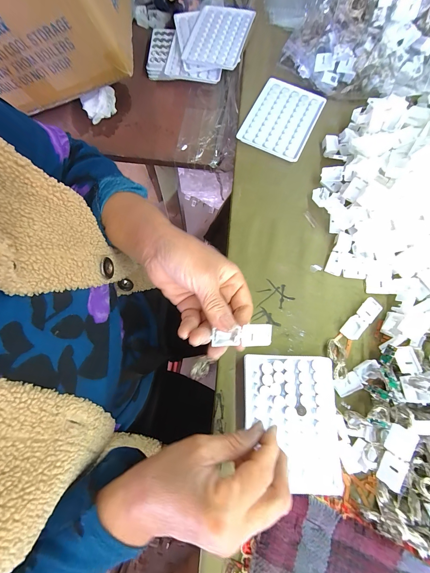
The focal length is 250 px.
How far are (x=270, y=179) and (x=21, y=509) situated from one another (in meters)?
0.407

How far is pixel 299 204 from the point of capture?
34.2cm

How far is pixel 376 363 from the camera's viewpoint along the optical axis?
28.9cm

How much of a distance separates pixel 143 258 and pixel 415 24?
47.5cm

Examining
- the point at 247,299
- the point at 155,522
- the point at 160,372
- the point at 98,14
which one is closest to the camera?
the point at 155,522

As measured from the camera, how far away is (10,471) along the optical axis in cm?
16.5

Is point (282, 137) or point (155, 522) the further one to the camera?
point (282, 137)

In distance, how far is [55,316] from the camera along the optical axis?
9.14 inches

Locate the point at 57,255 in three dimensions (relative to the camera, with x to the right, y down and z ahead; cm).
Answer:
(-14.5, -2.9, 22.7)

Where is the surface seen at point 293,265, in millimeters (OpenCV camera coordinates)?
(99, -27, 321)

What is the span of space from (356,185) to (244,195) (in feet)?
0.468

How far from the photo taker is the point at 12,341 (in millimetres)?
196

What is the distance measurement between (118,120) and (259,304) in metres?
0.393

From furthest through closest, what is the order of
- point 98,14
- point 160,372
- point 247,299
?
1. point 160,372
2. point 98,14
3. point 247,299

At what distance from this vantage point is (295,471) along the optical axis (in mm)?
253

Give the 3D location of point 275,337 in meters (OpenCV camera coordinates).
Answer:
(0.073, 0.061, 0.301)

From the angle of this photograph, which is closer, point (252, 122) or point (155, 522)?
point (155, 522)

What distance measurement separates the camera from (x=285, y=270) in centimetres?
31.9

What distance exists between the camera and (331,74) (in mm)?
361

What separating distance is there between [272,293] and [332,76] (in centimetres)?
32.6

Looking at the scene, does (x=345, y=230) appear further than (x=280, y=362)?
Yes

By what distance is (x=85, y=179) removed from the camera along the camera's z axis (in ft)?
0.967

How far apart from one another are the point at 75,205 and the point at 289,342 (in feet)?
0.899
